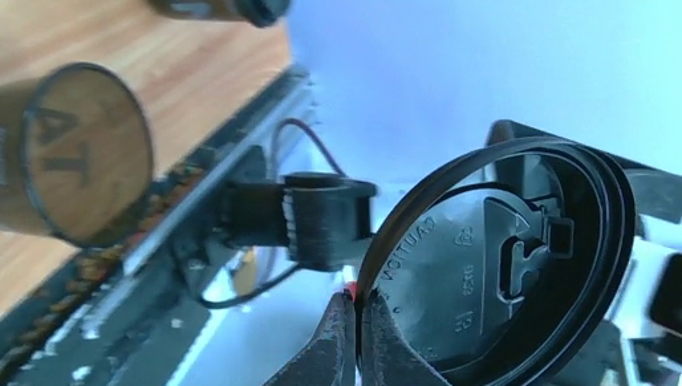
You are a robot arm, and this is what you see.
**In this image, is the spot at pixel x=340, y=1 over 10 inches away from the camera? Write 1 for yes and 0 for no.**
1

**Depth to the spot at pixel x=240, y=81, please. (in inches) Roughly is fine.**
approx. 25 inches

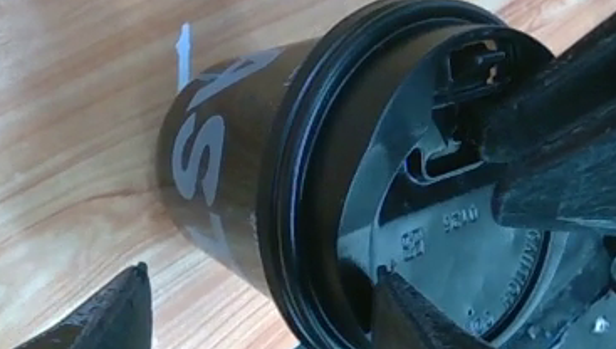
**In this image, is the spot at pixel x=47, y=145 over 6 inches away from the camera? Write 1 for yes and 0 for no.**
1

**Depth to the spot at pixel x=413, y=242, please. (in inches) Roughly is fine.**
approx. 6 inches

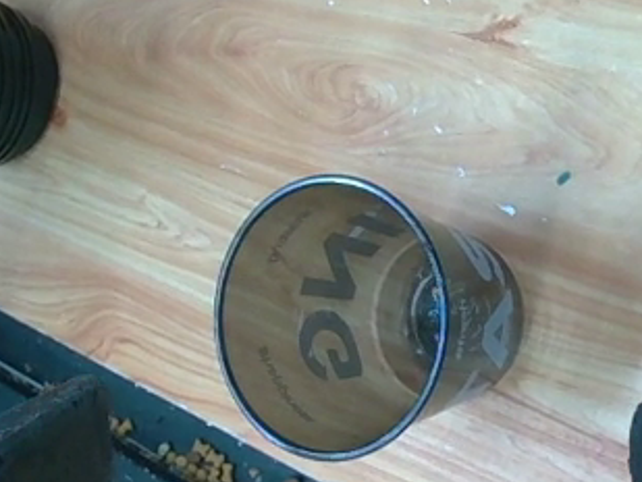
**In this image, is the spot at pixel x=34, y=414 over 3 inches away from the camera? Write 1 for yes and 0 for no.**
1

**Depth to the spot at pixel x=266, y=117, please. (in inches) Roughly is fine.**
approx. 17 inches

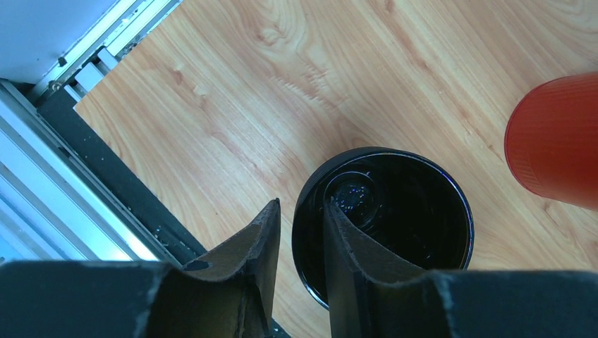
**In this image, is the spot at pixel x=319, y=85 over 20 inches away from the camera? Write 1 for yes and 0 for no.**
0

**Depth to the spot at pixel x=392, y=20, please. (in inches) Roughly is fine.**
approx. 10 inches

